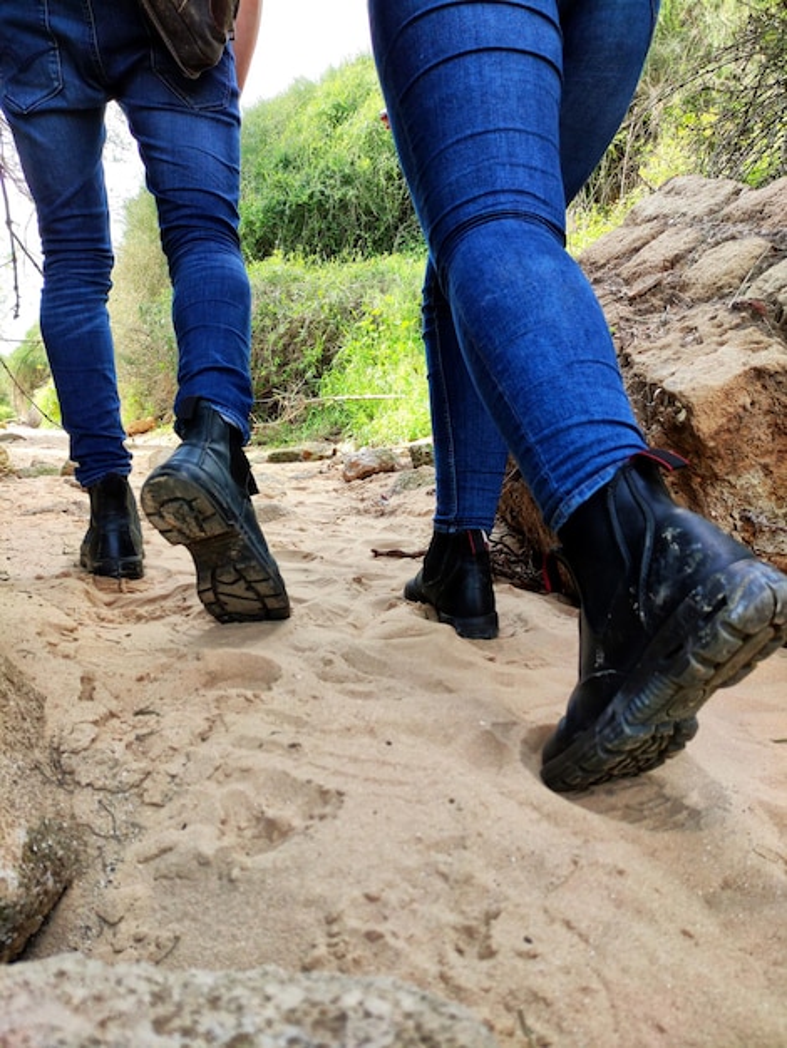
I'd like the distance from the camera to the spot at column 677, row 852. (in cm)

Its depth is about 117 cm.

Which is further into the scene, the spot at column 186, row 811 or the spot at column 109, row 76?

The spot at column 109, row 76 is further away.

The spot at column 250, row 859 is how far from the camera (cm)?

It's about 116 cm away.

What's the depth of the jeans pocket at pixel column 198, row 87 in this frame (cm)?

Around 150 cm.

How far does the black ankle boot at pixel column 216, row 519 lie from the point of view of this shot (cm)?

140 cm from the camera.

